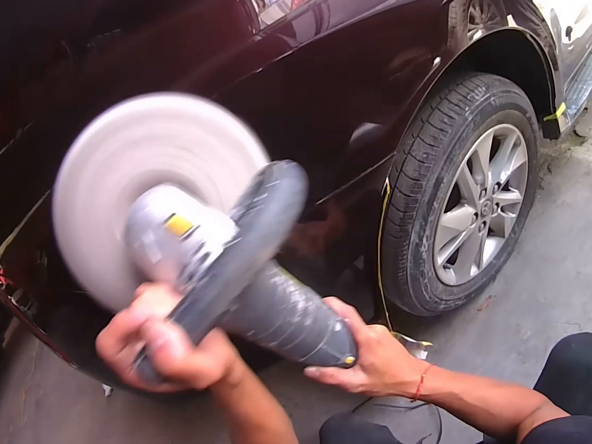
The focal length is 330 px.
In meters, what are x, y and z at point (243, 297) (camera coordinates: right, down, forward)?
(-0.042, 0.061, 0.253)

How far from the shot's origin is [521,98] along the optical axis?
600 mm

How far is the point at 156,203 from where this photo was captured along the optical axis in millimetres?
241

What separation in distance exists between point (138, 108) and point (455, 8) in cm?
120.7

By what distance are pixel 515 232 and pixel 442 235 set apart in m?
0.407

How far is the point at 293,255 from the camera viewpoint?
622 millimetres

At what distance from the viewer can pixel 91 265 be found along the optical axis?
10.95 inches

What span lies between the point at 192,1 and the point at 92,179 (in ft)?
1.272

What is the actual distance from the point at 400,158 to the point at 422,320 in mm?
647

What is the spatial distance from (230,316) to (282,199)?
10.9 centimetres

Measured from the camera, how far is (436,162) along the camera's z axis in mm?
537

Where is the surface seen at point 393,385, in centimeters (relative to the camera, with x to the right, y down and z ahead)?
(10.9, 18.8, 32.4)

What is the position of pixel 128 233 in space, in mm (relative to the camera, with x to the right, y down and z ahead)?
(-134, 11, 236)

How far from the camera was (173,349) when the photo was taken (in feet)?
0.562

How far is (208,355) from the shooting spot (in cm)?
19.4

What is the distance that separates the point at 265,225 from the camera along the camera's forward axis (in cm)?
19.8

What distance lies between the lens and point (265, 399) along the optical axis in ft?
0.990
